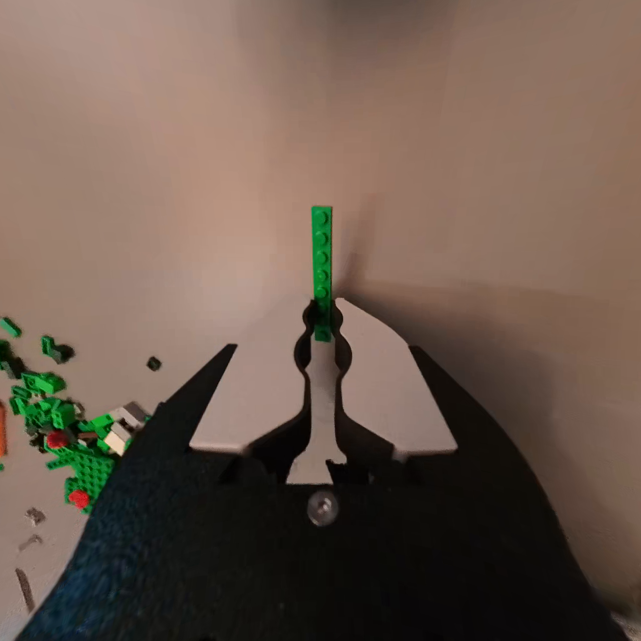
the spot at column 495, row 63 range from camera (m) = 0.10
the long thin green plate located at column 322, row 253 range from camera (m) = 0.11
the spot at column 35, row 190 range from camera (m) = 0.17
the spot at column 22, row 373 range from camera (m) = 0.22
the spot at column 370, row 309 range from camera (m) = 0.14
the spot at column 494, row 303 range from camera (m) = 0.13
